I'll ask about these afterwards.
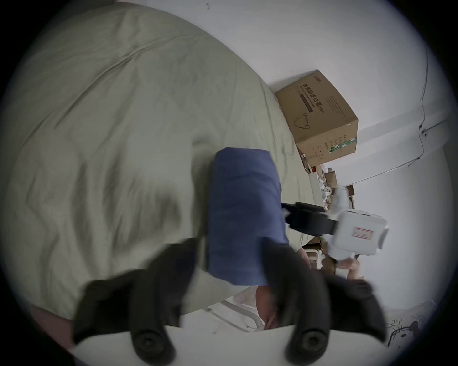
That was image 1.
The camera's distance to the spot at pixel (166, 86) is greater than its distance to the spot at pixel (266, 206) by 3 cm.
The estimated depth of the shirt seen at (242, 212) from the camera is 14 cm.
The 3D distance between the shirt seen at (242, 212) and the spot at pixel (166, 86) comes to 24 cm.
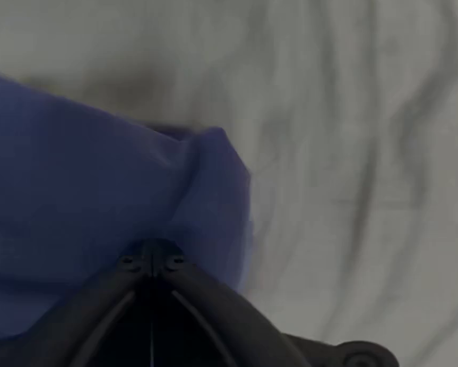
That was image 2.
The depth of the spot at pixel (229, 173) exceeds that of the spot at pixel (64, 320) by 9 cm.
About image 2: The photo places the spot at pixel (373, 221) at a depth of 14 cm.
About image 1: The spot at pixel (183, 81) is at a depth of 21 cm.
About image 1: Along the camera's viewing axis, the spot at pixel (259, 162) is 17 cm out.
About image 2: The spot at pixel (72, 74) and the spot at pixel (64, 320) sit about 15 cm from each other.
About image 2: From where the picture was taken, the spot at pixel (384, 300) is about 14 cm away.
